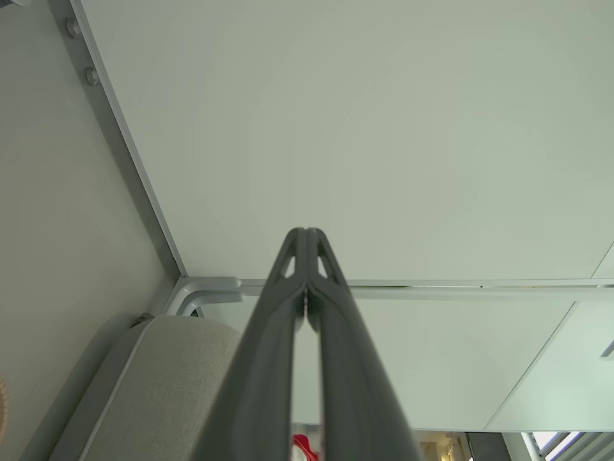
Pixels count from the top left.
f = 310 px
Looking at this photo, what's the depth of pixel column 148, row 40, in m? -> Roughly 0.541 m
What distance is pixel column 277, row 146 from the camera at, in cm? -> Roughly 66.3 cm
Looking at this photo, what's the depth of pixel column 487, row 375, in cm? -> Roughly 117.3 cm
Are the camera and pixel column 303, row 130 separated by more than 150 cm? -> No
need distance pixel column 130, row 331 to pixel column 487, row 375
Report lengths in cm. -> Roughly 121.2 cm
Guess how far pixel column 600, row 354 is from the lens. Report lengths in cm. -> Roughly 105.5 cm
